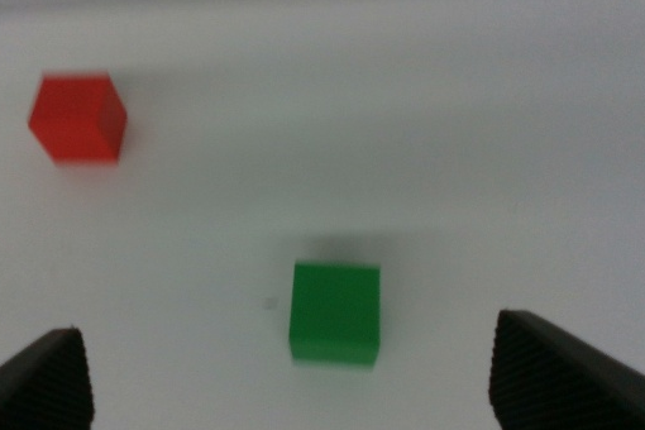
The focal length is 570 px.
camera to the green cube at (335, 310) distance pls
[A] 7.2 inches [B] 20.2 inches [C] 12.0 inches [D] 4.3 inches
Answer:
C
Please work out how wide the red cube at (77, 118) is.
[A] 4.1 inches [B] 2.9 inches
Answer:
B
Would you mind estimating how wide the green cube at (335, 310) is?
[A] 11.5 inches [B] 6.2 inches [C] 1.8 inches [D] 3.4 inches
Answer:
C
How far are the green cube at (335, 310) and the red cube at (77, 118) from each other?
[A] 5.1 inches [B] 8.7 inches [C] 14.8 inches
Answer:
B
